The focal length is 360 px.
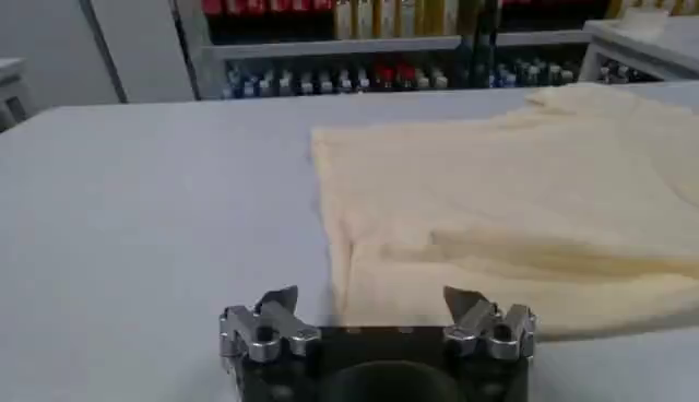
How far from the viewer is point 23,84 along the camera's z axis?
35.46 inches

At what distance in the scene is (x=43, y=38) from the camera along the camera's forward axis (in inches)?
68.22

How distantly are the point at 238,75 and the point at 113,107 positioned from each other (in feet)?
3.06

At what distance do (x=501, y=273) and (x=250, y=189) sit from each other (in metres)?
0.25

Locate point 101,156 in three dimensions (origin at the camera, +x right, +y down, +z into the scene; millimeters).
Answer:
(-309, -61, 443)

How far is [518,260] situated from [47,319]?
1.125 ft

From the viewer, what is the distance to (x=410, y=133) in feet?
1.56

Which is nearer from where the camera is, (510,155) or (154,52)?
(510,155)

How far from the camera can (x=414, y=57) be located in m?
1.46

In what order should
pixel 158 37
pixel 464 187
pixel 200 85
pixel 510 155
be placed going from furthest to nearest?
pixel 158 37 > pixel 200 85 > pixel 510 155 > pixel 464 187

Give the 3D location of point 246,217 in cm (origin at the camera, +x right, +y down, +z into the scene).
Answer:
(-9.7, 1.1, 33.5)

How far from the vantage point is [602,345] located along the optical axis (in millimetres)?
221

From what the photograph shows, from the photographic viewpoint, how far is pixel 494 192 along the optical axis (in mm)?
359

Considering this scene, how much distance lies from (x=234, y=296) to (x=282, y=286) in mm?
35

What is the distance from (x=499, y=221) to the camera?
0.32m

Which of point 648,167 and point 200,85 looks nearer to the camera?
point 648,167

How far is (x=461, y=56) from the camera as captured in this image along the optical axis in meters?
1.28

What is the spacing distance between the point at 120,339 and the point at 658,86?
81.5 centimetres

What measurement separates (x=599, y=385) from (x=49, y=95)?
2.50m

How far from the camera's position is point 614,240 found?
0.969 feet

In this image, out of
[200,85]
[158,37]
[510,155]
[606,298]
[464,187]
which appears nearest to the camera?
[606,298]

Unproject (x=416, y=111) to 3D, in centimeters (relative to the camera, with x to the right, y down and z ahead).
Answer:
(9.8, -13.9, 53.6)

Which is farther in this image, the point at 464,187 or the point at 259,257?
the point at 464,187
